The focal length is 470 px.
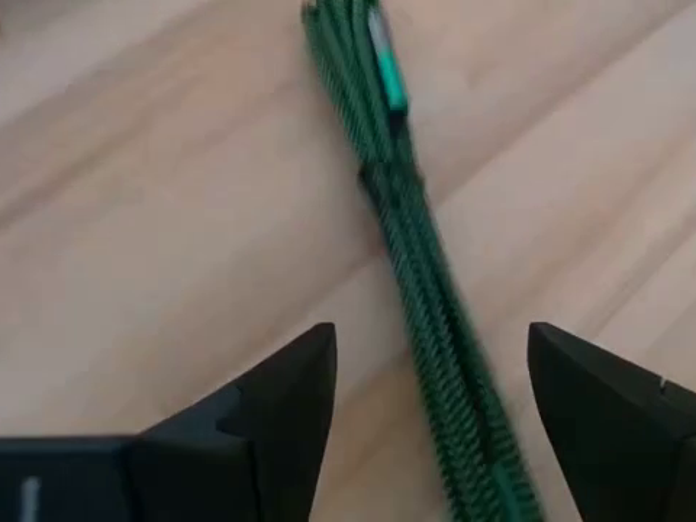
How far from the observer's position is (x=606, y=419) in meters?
0.071

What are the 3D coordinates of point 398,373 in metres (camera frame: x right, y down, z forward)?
(0.013, 0.029, 0.120)

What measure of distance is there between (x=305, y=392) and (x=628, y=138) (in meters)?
0.123

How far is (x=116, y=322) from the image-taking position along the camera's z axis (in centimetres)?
12.2

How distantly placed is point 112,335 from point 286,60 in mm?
88

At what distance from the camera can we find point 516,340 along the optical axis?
0.399 ft

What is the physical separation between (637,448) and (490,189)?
0.082 metres

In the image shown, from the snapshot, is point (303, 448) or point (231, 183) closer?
point (303, 448)

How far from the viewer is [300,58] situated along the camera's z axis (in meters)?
0.139

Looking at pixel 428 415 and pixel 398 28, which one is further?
pixel 398 28

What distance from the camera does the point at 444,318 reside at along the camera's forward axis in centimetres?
11.7

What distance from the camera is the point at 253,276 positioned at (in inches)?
4.91

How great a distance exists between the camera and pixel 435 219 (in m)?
0.129

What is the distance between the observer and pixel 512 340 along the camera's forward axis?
0.399 feet

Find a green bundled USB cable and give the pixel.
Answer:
(398, 231)

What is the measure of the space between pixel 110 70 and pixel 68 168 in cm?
3.1

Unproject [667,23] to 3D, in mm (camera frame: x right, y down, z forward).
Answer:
(106, -79, 145)
